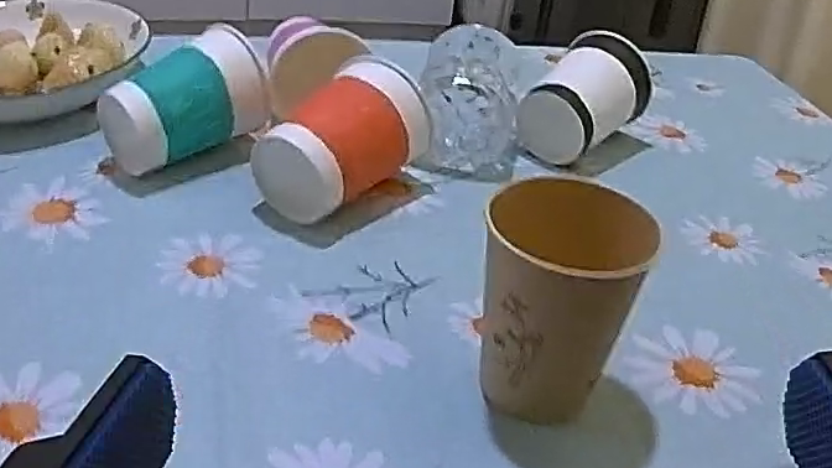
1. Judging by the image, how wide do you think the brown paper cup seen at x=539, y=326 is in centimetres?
5.6 centimeters
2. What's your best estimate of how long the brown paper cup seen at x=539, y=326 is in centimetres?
10.3 centimeters
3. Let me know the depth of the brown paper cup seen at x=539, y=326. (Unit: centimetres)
28.1 centimeters
